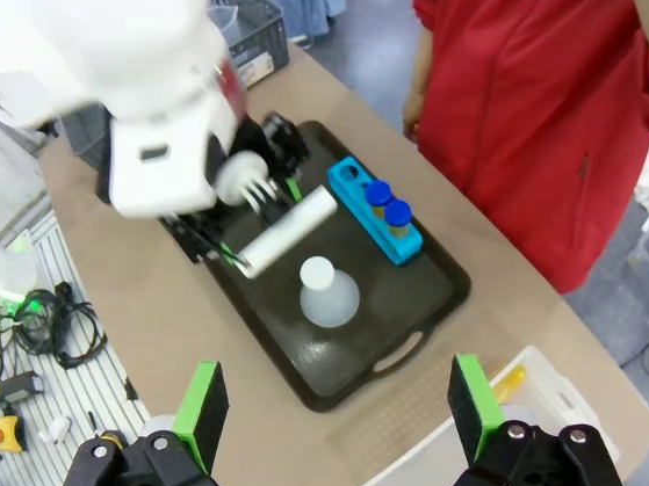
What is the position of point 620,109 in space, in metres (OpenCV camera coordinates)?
(0.321, -0.146, 0.363)

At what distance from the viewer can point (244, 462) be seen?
0.537 metres

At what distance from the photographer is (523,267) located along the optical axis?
584 millimetres

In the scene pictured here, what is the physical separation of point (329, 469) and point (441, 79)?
0.573 m

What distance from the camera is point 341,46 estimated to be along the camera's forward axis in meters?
2.009

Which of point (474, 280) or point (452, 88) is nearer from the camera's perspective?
point (452, 88)

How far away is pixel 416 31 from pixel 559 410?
2029mm

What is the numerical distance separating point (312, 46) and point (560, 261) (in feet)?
6.051

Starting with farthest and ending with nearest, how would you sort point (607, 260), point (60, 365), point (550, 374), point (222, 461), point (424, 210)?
point (607, 260) → point (60, 365) → point (424, 210) → point (222, 461) → point (550, 374)

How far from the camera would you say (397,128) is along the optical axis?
178.9 cm

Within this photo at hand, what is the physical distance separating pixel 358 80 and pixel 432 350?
1.635m

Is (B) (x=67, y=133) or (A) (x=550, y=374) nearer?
(A) (x=550, y=374)

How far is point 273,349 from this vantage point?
57.1 centimetres

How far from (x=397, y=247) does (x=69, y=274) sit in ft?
2.380

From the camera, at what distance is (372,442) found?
52.8 centimetres

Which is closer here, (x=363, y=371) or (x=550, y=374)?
(x=550, y=374)

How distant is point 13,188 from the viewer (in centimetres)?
166.0

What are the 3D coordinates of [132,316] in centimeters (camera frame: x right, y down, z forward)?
(-31.4, 11.9, 63.8)

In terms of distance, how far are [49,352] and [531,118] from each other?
0.982 m

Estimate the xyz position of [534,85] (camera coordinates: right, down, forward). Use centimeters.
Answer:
(23.9, -18.1, 41.8)

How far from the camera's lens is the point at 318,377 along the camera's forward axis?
56.6cm

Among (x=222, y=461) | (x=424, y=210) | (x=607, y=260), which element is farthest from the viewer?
(x=607, y=260)

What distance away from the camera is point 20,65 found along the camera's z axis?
166mm
